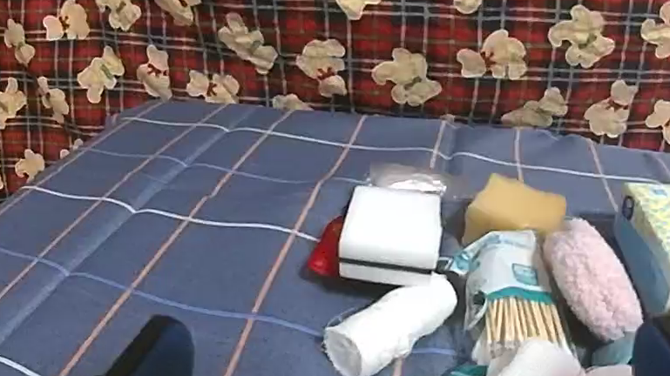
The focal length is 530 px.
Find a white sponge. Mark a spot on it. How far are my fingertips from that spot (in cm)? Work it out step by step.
Where the fingertips would meet: at (410, 308), depth ≈ 13.1 cm
White sponge: at (389, 234), depth ≈ 29.1 cm
Ahead = object depth − fingertip depth = 29.1 − 13.1 = 16.0 cm
Right of the fingertips ≈ -1.1 cm
Down from the fingertips ≈ 0.1 cm
Distance = √(ahead² + right² + down²) = √(16.0² + (-1.1)² + 0.1²) = 16.0 cm
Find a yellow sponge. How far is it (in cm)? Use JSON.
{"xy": [514, 206], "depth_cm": 37.2}
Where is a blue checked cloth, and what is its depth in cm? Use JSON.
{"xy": [218, 237], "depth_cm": 36.8}
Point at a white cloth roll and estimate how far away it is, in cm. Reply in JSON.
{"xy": [389, 337], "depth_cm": 26.2}
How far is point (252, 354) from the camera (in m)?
0.271
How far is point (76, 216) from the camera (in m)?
0.367
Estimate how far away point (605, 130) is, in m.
0.611
